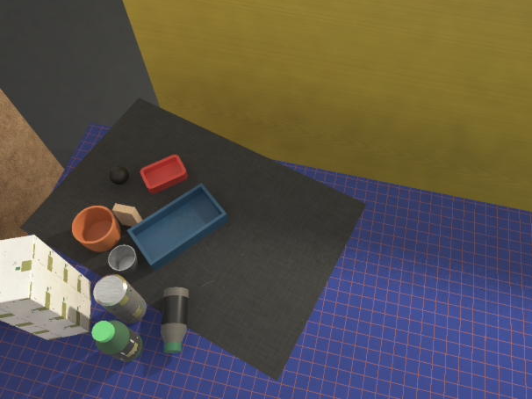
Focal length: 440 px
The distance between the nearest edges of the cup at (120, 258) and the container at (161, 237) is 10mm.
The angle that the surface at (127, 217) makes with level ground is 89 degrees.
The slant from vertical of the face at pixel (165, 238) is 90 degrees.
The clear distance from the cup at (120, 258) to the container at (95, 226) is 24mm.
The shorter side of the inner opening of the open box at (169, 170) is 45mm.
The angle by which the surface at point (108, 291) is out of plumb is 90 degrees.
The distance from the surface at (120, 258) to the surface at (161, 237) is 86mm.
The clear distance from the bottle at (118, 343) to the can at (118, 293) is 15mm.
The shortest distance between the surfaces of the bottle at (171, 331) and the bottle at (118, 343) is 38mm.
